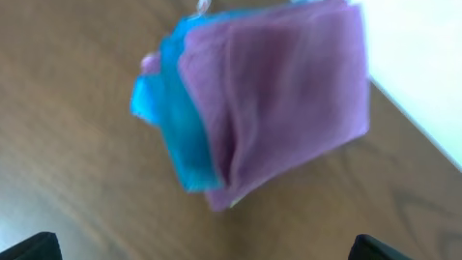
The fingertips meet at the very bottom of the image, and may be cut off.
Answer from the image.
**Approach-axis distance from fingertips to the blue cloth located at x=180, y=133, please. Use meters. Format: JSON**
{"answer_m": 0.148}

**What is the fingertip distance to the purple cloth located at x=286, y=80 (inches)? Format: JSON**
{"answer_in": 6.5}

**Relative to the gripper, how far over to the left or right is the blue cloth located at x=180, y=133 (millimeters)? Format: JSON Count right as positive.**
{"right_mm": -16}

